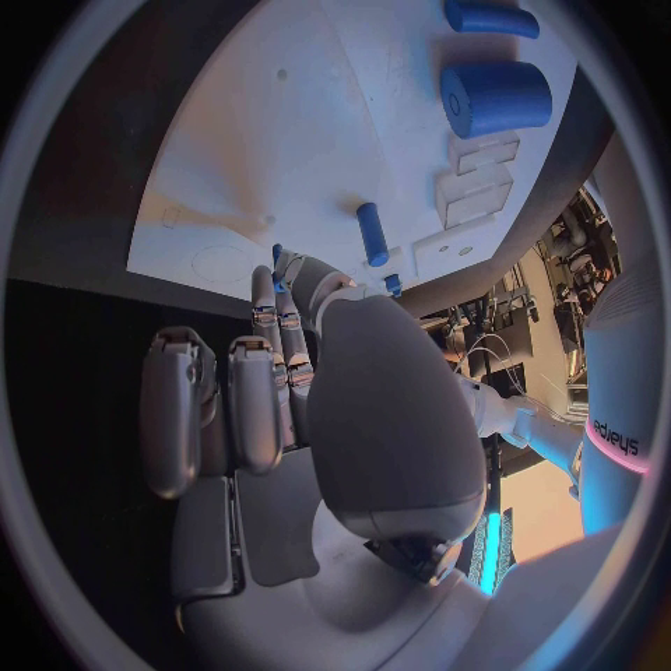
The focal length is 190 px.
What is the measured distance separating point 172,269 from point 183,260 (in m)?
0.020

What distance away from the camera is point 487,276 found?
391 millimetres

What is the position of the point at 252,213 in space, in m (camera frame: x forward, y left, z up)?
(0.119, 0.057, 0.071)

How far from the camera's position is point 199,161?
71 mm

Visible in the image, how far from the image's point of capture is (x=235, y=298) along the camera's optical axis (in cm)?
25.7

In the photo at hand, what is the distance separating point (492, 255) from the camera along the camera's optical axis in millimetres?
267

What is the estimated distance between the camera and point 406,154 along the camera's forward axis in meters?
0.100

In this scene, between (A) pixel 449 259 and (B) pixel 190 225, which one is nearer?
(B) pixel 190 225

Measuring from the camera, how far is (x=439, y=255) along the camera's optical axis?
9.02 inches

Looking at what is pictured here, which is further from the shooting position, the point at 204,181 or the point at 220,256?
the point at 220,256

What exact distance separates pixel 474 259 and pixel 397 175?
0.259 metres

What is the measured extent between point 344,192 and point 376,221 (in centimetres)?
3.0

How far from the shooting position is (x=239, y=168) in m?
0.086

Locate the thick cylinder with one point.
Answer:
(496, 97)

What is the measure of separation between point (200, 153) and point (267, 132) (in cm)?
3.7

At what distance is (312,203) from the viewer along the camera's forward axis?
0.128m

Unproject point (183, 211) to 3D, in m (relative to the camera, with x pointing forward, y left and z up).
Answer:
(0.104, 0.110, 0.074)
